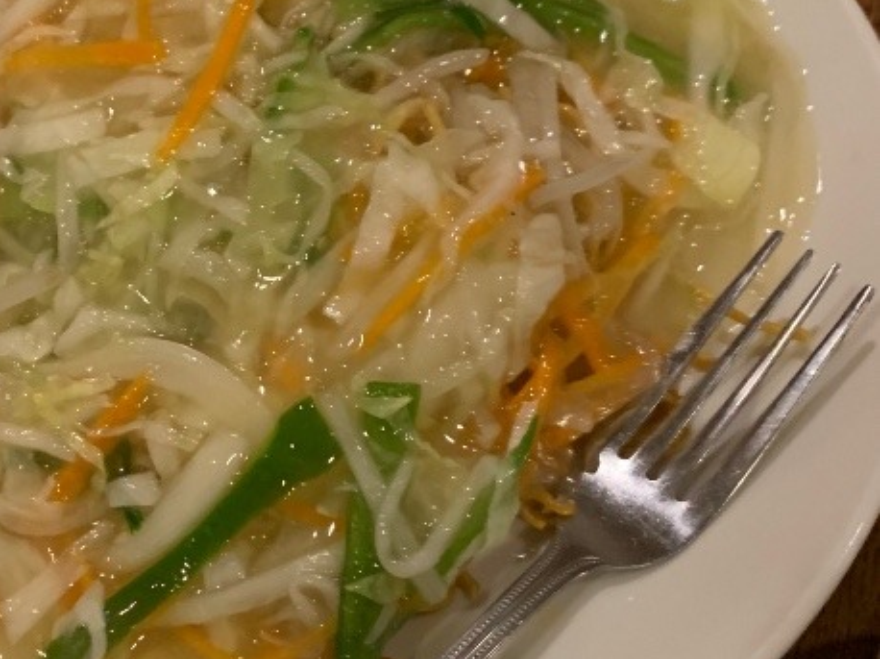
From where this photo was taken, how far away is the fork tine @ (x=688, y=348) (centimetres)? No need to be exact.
32 cm.

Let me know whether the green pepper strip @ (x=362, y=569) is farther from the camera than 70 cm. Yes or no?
No.

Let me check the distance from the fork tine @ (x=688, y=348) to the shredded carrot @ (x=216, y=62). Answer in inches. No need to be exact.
4 in.

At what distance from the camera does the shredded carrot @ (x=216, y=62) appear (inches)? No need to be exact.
14 in.

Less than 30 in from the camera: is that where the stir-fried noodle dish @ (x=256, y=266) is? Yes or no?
Yes.

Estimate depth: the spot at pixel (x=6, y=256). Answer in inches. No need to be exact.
14 in.

